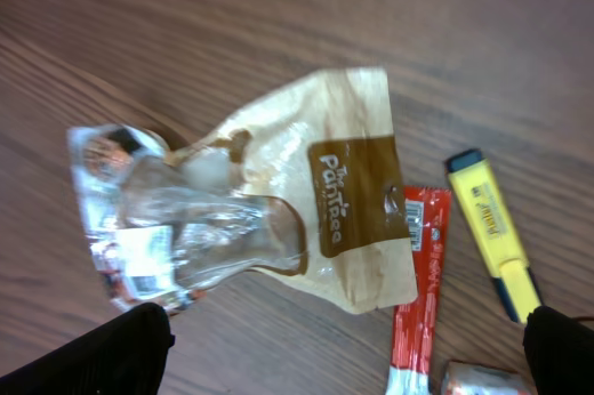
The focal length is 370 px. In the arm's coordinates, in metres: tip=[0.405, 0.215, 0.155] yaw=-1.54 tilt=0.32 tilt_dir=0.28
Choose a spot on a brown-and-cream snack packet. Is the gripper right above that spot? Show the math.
Brown-and-cream snack packet: pixel (305, 139)
Spot straight below the gripper: (368, 217)
Error right in the picture ≈ -0.039 m
Error up in the picture ≈ 0.048 m
Picture right, in the arm's axes = (cos(yaw), sin(yaw)) = (cos(-1.54), sin(-1.54)) = (0.031, -1.000)
Picture up, in the arm's axes = (-sin(yaw), cos(yaw)) = (1.000, 0.031)
Move = error right · picture right + error up · picture up = -0.039 · (0.031, -1.000) + 0.048 · (1.000, 0.031) = (0.047, 0.040) m
New position = tip + move = (0.405, 0.215) + (0.047, 0.040) = (0.452, 0.255) m
Length of the move = √(0.047² + 0.040²) = 0.062 m
Lined up (within 0.02 m)? 0.062 ≥ 0.02, so no
